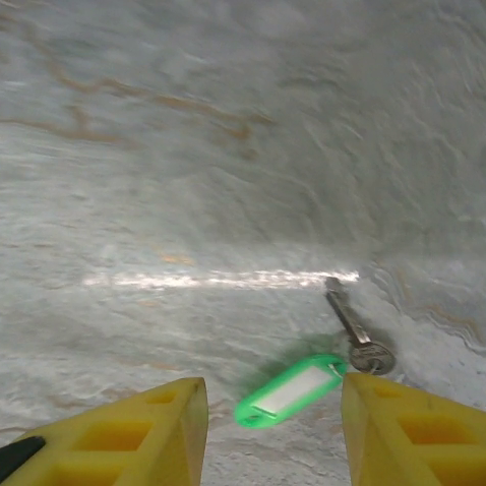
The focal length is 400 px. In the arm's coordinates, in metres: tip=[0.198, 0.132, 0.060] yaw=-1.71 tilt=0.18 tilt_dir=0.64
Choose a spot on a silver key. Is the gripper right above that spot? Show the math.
Silver key: at (372, 358)
Going straight down, the gripper lands at: (291, 303)
Offset right in the picture ≈ 0.029 m
Offset up in the picture ≈ -0.019 m
Picture right, in the arm's axes = (cos(yaw), sin(yaw)) = (cos(-1.71), sin(-1.71)) = (-0.139, -0.990)
Picture up, in the arm's axes = (-sin(yaw), cos(yaw)) = (0.990, -0.139)
Move = offset right × picture right + offset up × picture up = 0.029 × (-0.139, -0.990) + (-0.019) × (0.990, -0.139) = (-0.023, -0.026) m
Target = tip + move = (0.198, 0.132) + (-0.023, -0.026) = (0.175, 0.106) m
Length of the move = √((-0.023)² + (-0.026)²) = 0.035 m
Lined up (within 0.02 m)? 0.035 ≥ 0.02, so no
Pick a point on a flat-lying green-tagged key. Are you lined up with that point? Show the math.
Flat-lying green-tagged key: at (315, 375)
Going straight down, the gripper lands at: (291, 303)
Offset right in the picture ≈ 0.010 m
Offset up in the picture ≈ -0.025 m
Picture right, in the arm's axes = (cos(yaw), sin(yaw)) = (cos(-1.71), sin(-1.71)) = (-0.139, -0.990)
Picture up, in the arm's axes = (-sin(yaw), cos(yaw)) = (0.990, -0.139)
Move = offset right × picture right + offset up × picture up = 0.010 × (-0.139, -0.990) + (-0.025) × (0.990, -0.139) = (-0.026, -0.006) m
Target = tip + move = (0.198, 0.132) + (-0.026, -0.006) = (0.172, 0.126) m
Length of the move = √((-0.026)² + (-0.006)²) = 0.027 m
Lined up (within 0.02 m)? 0.027 ≥ 0.02, so no
